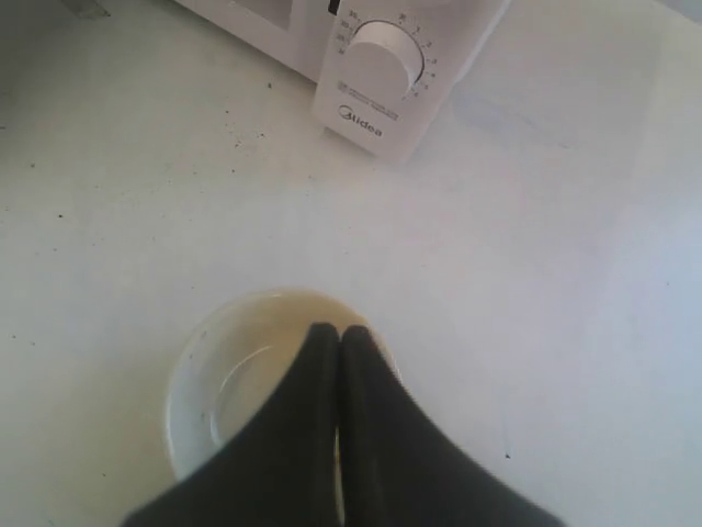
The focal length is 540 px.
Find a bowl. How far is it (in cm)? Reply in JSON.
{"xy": [230, 383], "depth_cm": 33.5}
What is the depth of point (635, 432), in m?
0.364
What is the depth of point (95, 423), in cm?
31.3
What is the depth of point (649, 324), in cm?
40.6
